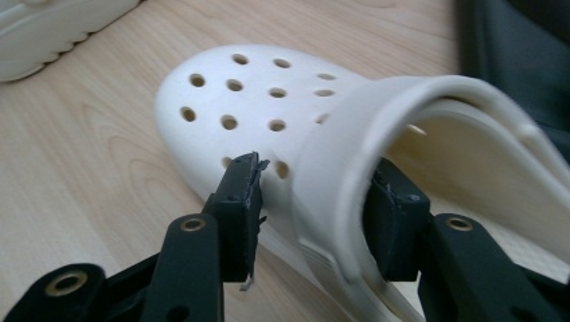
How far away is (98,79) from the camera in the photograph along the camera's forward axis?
24.6 centimetres

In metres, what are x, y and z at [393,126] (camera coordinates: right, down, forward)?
(0.030, -0.010, 0.082)

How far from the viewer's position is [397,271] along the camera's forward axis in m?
0.076

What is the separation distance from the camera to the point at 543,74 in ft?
0.523

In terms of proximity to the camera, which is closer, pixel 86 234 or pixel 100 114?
pixel 86 234

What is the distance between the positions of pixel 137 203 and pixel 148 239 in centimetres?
2.7

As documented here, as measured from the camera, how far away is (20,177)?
0.219 metres

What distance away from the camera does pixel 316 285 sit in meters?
0.160

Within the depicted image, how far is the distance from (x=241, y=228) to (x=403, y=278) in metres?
0.045

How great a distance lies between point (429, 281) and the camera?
0.069 metres

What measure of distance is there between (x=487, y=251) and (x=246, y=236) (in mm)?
53

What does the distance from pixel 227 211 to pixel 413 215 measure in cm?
4.6

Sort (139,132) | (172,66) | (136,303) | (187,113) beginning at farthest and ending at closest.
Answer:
(172,66)
(139,132)
(187,113)
(136,303)

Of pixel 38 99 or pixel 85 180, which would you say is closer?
pixel 85 180

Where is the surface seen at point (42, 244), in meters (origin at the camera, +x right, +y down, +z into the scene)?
(-0.163, 0.057, 0.195)

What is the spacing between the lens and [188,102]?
14.5 centimetres

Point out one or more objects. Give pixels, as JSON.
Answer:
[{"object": "heel strap", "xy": [350, 154]}]

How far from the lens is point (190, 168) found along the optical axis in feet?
0.466
